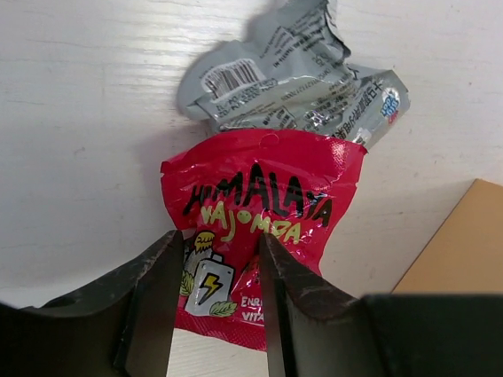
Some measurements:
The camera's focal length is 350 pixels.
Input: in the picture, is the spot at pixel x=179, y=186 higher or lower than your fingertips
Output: Higher.
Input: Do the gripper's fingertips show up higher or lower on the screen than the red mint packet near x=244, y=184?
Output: Lower.
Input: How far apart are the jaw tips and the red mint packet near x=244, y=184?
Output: About 0.031 m.
